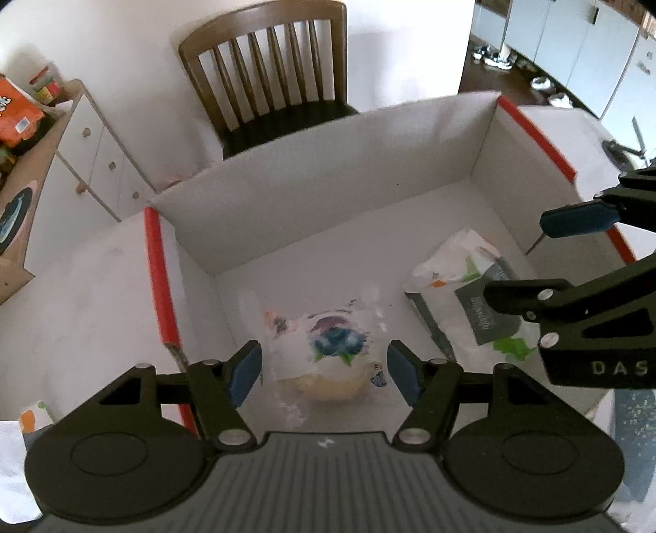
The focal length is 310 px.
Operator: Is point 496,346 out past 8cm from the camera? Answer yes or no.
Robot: yes
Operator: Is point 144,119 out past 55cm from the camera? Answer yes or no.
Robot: yes
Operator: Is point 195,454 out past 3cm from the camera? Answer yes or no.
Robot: yes
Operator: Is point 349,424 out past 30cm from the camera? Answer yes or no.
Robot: no
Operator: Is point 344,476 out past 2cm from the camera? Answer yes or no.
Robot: yes
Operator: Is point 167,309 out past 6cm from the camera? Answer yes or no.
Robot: yes
